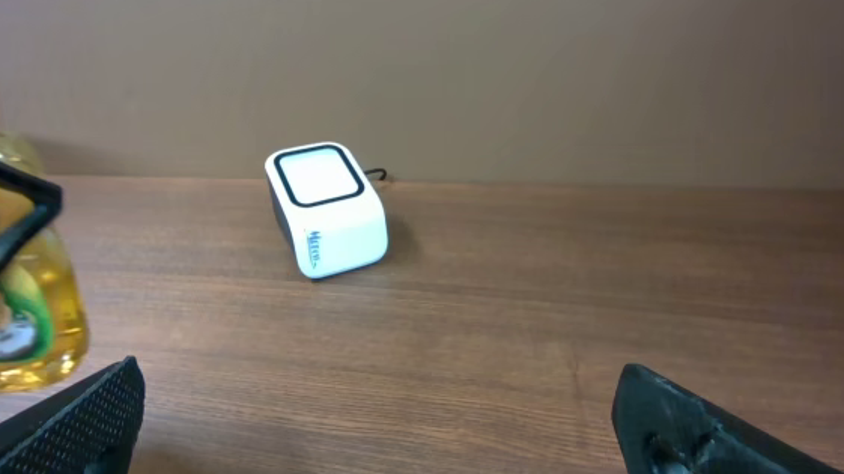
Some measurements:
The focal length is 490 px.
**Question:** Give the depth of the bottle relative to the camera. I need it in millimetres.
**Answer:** 239

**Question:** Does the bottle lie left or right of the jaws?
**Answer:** left

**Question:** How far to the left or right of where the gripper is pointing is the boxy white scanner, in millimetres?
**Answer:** left by 47

